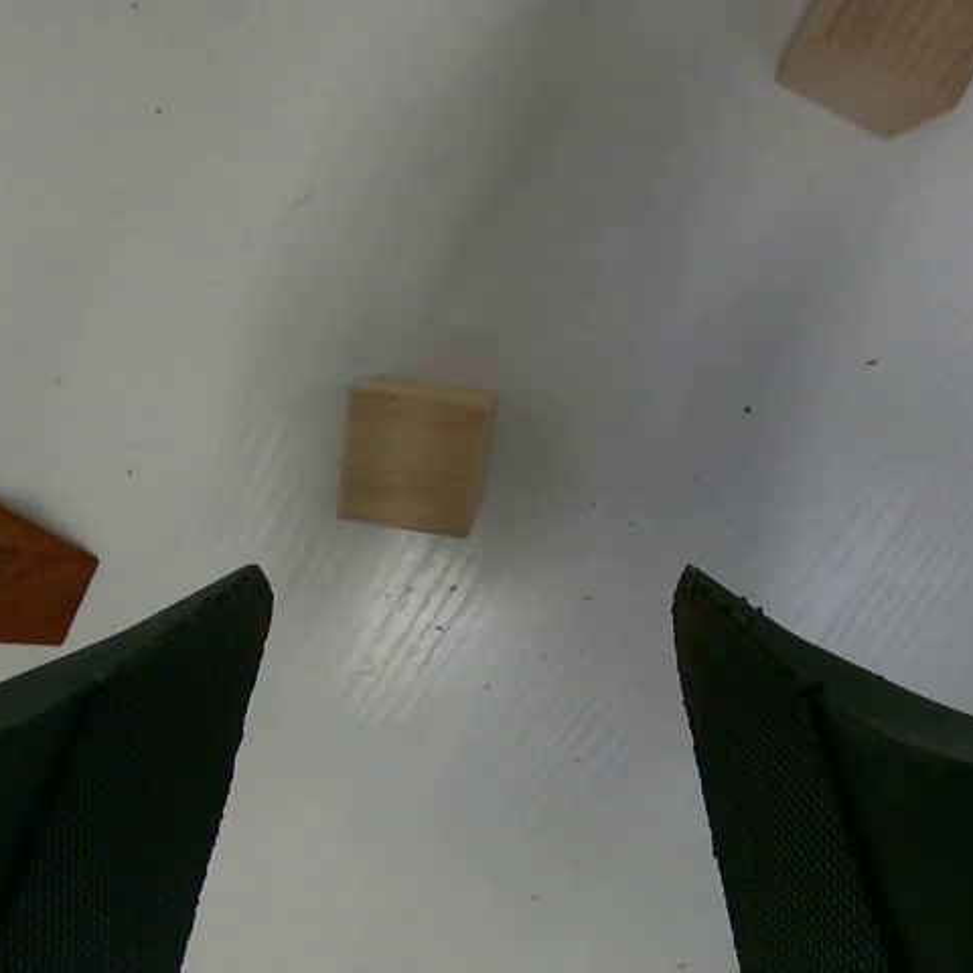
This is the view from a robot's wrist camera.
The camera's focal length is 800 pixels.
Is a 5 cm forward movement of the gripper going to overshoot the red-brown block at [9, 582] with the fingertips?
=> yes
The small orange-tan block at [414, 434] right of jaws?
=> no
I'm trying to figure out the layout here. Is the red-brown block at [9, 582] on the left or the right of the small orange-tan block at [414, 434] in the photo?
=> left
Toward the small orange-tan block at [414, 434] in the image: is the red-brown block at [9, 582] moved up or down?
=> up
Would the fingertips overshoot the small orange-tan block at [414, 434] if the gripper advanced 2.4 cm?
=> no
